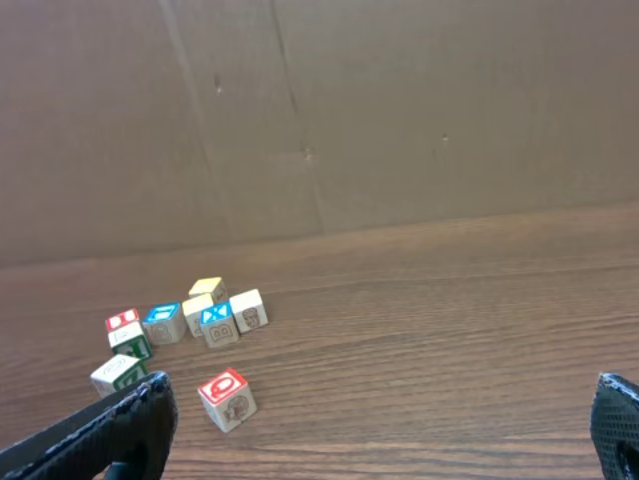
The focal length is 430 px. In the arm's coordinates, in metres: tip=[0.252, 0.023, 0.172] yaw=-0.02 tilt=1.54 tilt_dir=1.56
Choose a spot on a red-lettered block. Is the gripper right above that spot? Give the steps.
Red-lettered block: at (226, 394)
Going straight down, the gripper lands: below the image
Gap right in the image: about -0.146 m
Gap up in the image: about 0.173 m
Image right, in the arm's axes = (cos(yaw), sin(yaw)) = (cos(-0.02), sin(-0.02)) = (1.000, -0.020)
Image up, in the arm's axes = (-sin(yaw), cos(yaw)) = (0.020, 1.000)
Move = gap right * image right + gap up * image up = -0.146 * (1.000, -0.020) + 0.173 * (0.020, 1.000) = (-0.143, 0.176) m
Goal = tip + move = (0.252, 0.023) + (-0.143, 0.176) = (0.109, 0.199) m
Distance to move = sqrt((-0.143)^2 + 0.176^2) = 0.227 m
Lined up (within 0.02 m)? 0.227 >= 0.02, so no
